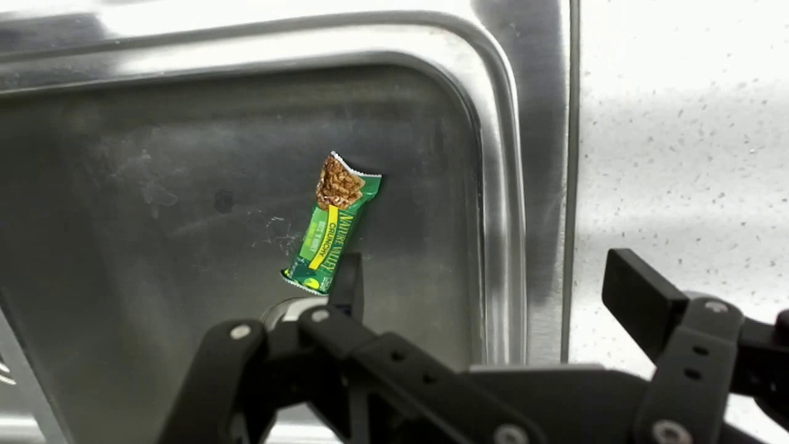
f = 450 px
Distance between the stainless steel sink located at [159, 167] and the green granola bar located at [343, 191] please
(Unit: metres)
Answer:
0.176
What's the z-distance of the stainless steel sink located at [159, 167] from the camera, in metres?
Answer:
0.416
